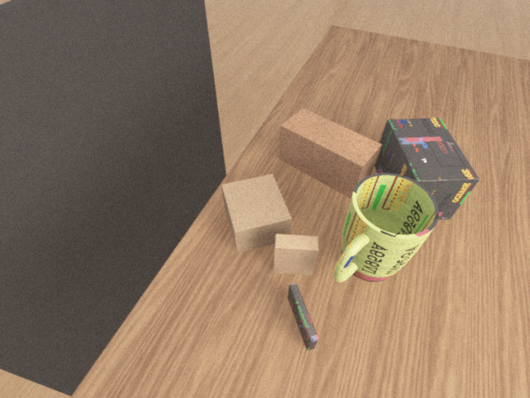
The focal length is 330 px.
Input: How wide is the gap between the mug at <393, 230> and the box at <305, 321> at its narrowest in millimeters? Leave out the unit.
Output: 34
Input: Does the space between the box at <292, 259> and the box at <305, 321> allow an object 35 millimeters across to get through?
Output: no
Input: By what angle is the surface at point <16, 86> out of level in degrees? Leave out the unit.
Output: 90
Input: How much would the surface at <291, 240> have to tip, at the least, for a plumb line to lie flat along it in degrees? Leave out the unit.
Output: 90
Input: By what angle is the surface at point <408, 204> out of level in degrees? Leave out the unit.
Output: 89
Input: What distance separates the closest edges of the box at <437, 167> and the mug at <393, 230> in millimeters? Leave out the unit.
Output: 27
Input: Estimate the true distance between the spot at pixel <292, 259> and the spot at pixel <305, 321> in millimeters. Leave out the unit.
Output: 62
